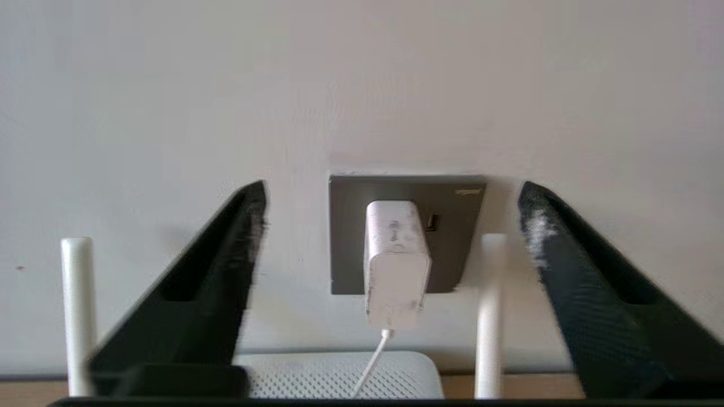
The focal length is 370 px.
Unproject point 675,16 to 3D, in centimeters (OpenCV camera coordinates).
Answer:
(16.7, -10.3, 19.6)

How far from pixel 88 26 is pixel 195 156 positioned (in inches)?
2.87

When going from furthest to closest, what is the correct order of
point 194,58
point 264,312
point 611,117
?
point 264,312 → point 611,117 → point 194,58

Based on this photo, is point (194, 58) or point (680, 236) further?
point (680, 236)

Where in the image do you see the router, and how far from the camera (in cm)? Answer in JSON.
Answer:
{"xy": [339, 373], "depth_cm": 27.5}

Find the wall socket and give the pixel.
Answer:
(452, 237)

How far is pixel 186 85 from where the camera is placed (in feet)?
0.604

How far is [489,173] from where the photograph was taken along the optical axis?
8.90 inches

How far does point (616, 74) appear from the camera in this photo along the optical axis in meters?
0.208

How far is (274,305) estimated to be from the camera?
0.265 m

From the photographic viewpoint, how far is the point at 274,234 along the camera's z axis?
231mm

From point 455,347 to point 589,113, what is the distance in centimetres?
19.8

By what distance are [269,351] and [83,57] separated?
0.228 meters

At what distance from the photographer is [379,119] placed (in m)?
0.205

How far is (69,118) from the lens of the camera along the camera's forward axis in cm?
18.5

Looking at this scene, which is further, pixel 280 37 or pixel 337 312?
pixel 337 312

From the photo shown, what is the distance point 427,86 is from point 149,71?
0.140m

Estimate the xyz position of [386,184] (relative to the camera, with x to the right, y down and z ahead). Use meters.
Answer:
(0.013, -0.014, 0.211)

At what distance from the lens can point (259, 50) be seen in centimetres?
18.2
